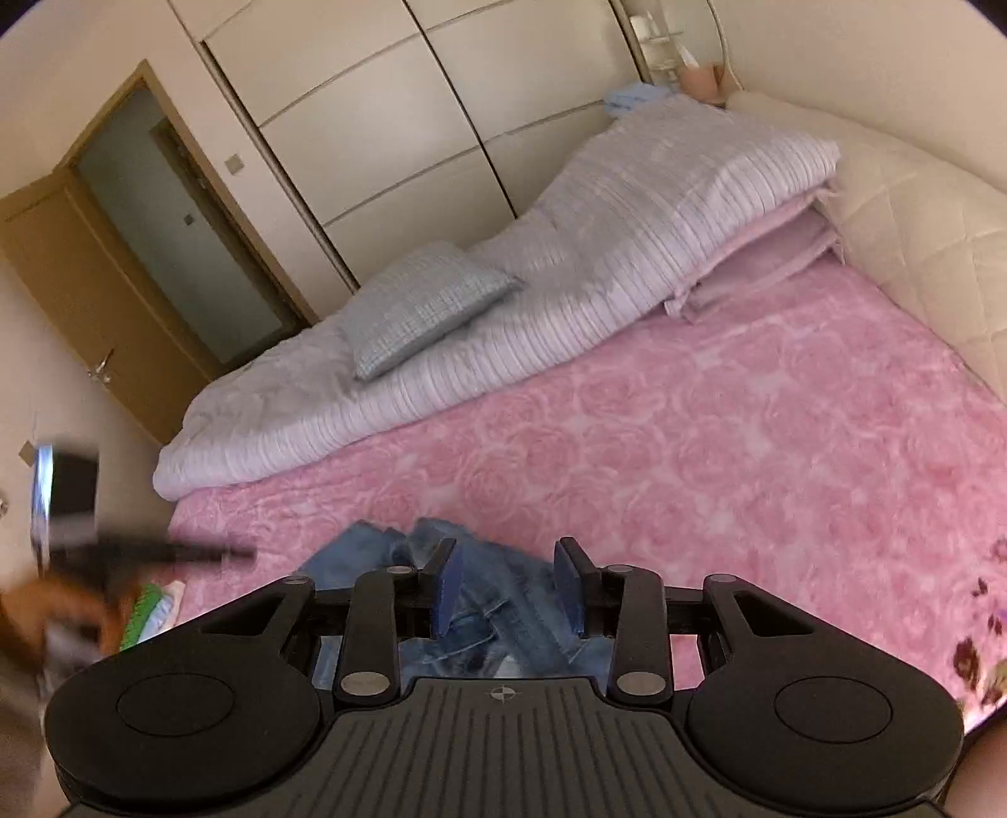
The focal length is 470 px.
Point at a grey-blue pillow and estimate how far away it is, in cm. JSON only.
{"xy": [428, 302], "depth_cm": 102.3}
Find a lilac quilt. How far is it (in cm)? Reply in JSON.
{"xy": [504, 315], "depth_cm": 95.5}
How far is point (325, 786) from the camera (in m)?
0.04
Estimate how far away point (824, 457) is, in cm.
59.8
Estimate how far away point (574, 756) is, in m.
0.04
